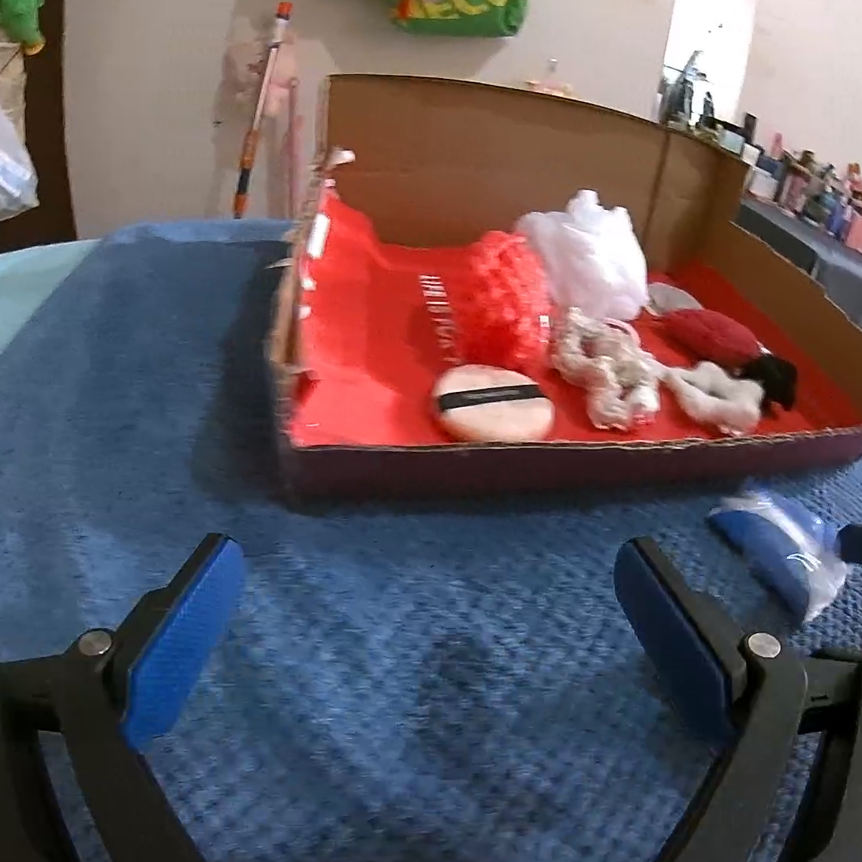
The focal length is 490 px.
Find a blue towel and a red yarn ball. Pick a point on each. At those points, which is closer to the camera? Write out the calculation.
Blue towel: pixel (428, 722), depth: about 11.9 cm
Red yarn ball: pixel (502, 309), depth: about 21.9 cm
Depths: 11.9 < 21.9
Closer: blue towel
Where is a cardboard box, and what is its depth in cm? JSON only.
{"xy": [454, 160], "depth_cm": 33.2}
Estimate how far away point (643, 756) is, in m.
0.111
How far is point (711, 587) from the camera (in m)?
0.163
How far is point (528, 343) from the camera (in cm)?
22.3
